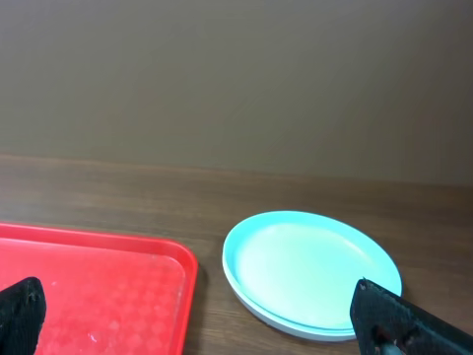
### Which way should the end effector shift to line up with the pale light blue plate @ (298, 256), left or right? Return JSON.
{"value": "right"}

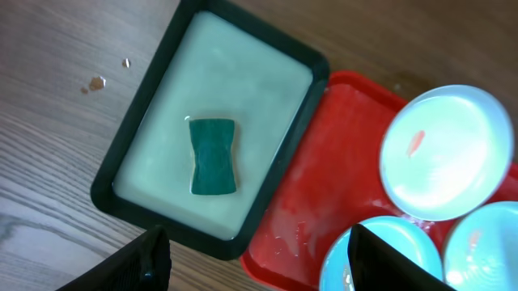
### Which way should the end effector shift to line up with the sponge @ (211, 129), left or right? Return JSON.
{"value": "left"}

